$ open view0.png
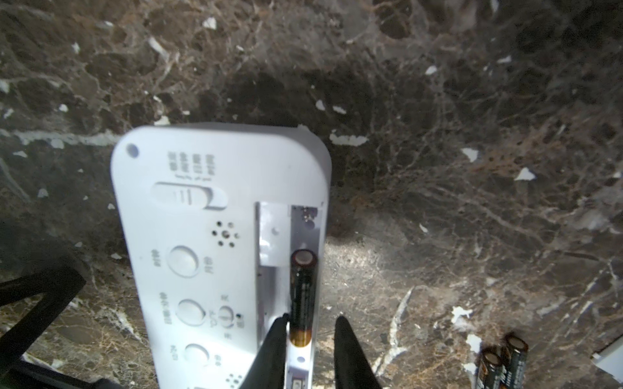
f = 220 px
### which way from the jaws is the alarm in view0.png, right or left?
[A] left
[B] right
A

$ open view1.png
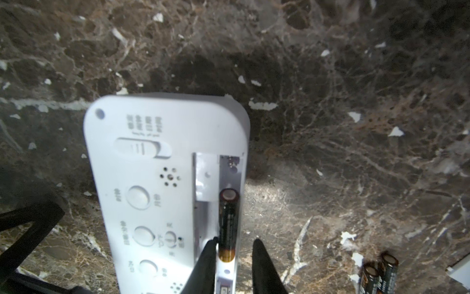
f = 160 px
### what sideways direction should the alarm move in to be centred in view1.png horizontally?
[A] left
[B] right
B

